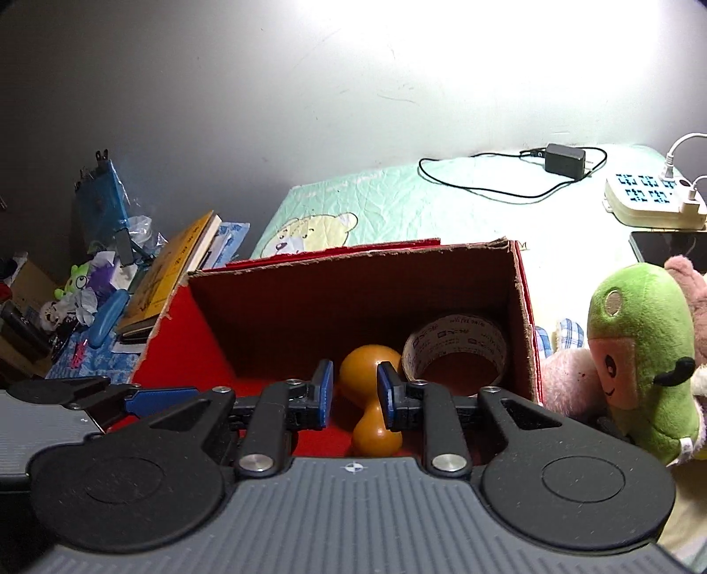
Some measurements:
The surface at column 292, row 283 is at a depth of 27cm.
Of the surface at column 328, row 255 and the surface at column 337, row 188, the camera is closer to the surface at column 328, row 255.
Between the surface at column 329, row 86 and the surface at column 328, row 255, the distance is 40cm.
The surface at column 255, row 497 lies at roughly 5cm from the camera.
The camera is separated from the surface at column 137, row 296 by 53cm.
